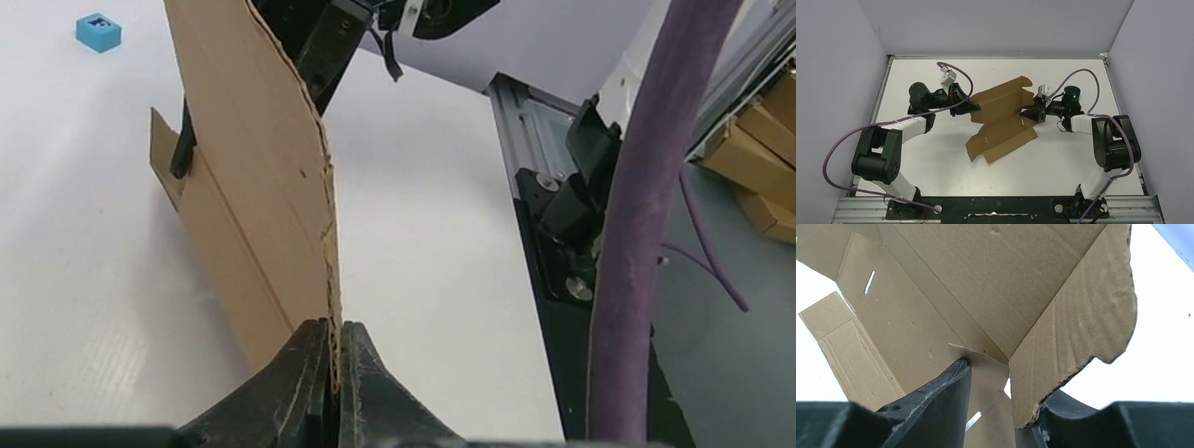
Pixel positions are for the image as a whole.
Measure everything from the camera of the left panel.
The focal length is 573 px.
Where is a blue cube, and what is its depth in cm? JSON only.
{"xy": [98, 30], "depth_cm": 52.6}
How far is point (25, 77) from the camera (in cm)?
47.8
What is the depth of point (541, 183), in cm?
66.5
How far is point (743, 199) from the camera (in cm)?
83.9
